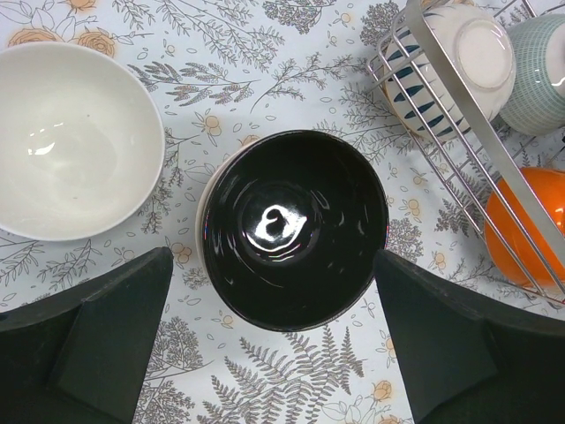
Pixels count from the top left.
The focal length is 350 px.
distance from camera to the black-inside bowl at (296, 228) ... 0.238 m
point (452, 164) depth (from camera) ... 0.288 m
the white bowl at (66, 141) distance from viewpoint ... 0.245 m
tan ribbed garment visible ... false
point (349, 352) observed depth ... 0.310 m
